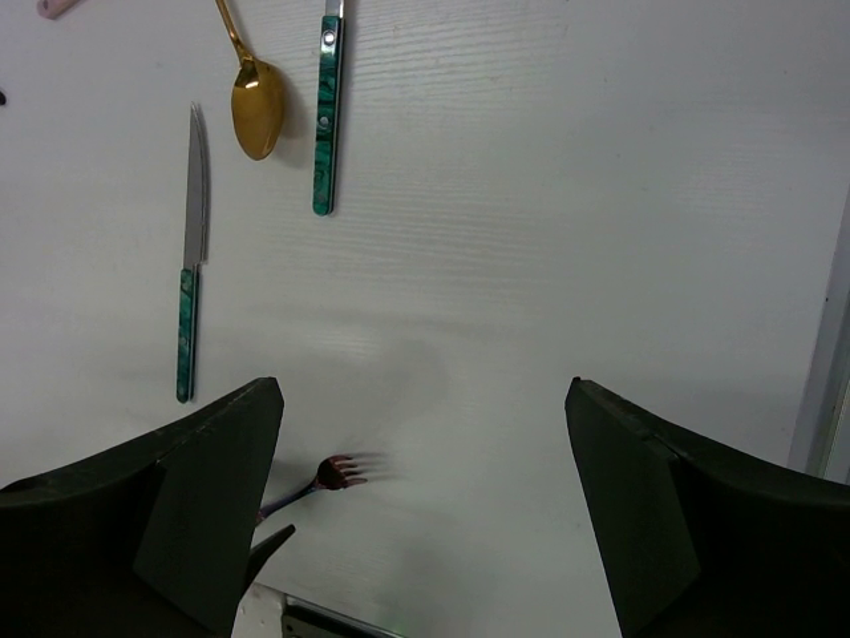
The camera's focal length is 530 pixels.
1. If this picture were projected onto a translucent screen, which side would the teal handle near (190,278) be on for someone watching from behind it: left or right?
Right.
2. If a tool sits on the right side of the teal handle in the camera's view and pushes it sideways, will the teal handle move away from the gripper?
Yes.
